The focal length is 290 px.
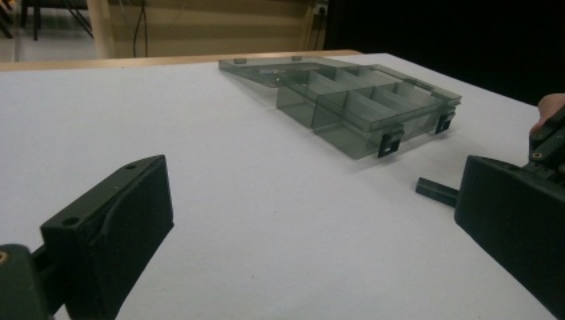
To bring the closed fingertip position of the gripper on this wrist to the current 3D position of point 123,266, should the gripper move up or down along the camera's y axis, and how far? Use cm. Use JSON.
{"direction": "down", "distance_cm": 2.2}

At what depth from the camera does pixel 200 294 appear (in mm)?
144

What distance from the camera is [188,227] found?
178 mm

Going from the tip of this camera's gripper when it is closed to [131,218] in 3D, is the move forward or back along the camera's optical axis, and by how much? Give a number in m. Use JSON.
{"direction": "back", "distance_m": 0.043}

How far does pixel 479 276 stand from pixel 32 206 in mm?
277

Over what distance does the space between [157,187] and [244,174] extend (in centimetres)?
15.0

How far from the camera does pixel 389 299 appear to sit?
6.20 inches

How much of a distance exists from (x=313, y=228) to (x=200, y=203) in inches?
3.08

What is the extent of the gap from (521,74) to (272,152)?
0.980 meters

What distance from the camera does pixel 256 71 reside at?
441 millimetres

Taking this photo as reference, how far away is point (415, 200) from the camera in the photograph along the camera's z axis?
0.236 metres

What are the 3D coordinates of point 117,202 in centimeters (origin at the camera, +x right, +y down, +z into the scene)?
(-3.6, 0.9, 6.4)

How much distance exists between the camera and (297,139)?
0.954 ft

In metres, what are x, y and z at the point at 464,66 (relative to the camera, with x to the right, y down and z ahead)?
(0.636, -0.329, 1.004)

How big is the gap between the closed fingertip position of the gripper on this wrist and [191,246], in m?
0.096

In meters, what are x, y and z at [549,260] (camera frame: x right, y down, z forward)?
(0.063, 0.024, 0.068)

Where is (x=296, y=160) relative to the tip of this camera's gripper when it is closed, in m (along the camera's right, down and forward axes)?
(0.003, -0.001, 0.147)

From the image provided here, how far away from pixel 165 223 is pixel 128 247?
0.018 metres

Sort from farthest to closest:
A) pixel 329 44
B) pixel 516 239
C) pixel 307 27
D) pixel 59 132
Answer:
pixel 307 27 > pixel 329 44 > pixel 59 132 > pixel 516 239

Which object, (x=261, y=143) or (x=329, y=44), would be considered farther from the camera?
(x=329, y=44)

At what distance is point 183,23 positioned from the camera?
1.482 meters

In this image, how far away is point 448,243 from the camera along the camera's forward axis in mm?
201

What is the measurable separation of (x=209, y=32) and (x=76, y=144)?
60.45 inches

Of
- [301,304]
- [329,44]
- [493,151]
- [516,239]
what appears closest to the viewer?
[516,239]

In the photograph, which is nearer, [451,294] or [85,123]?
[451,294]

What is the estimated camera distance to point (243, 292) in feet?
0.485

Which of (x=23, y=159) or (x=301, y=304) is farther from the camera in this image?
(x=23, y=159)
